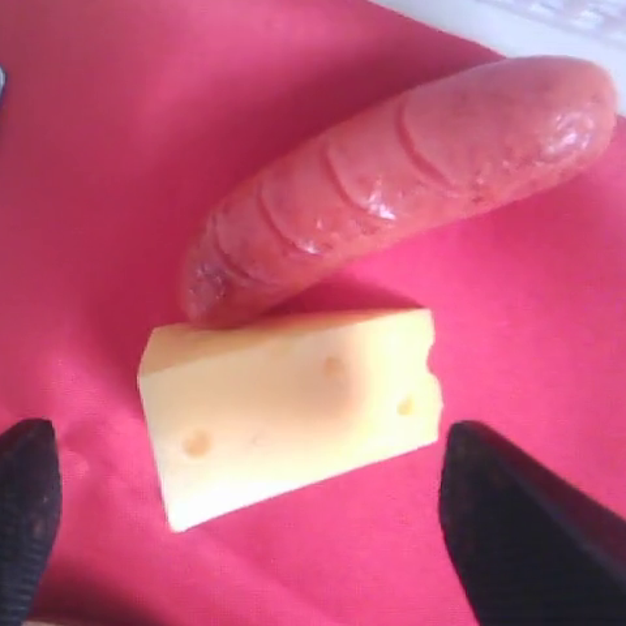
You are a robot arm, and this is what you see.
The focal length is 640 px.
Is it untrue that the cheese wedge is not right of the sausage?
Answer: no
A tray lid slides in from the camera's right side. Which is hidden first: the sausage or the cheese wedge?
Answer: the sausage
